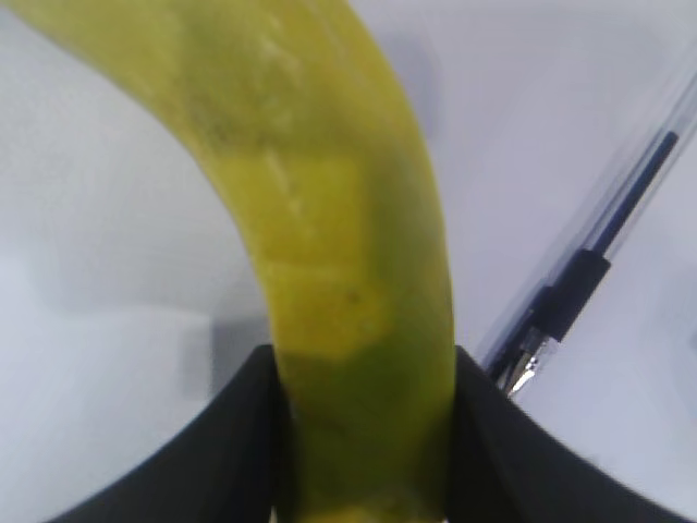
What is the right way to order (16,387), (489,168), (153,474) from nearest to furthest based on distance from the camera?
1. (153,474)
2. (16,387)
3. (489,168)

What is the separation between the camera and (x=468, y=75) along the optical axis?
152 millimetres

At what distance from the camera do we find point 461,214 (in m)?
0.160

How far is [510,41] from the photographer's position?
15.4 centimetres

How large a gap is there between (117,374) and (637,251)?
165 millimetres

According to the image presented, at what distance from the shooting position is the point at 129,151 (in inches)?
5.13

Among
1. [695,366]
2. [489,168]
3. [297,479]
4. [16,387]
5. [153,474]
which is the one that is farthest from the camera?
[695,366]

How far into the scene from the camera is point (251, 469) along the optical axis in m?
0.085

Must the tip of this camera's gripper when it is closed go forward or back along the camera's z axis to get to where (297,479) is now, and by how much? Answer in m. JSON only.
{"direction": "back", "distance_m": 0.023}

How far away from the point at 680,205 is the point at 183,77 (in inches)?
6.78

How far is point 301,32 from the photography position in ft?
0.255

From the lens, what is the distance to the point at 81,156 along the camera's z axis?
0.128 meters

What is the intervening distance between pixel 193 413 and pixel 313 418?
68 millimetres

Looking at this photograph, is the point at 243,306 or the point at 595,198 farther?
the point at 595,198

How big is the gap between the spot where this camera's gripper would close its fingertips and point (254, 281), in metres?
0.043

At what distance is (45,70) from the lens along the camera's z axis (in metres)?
0.122

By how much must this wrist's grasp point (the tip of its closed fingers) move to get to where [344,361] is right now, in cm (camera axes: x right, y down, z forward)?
(-0.3, -1.2, -3.2)

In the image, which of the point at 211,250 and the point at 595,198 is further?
the point at 595,198

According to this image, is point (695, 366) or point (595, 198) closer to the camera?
point (595, 198)

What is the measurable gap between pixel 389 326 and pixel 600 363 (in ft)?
0.425

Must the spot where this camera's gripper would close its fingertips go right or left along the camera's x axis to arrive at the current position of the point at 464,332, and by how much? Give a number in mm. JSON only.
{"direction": "right", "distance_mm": 34}

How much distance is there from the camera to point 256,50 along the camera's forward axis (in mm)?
76

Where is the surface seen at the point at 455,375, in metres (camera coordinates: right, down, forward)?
(0.020, 0.025, 0.101)

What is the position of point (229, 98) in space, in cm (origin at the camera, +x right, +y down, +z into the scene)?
(-1.7, -2.1, 7.8)

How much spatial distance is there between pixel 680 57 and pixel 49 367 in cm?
20.4

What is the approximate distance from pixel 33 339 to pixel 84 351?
1.2 cm

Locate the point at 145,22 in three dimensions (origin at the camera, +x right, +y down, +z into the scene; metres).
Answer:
(-0.028, -0.031, 0.075)
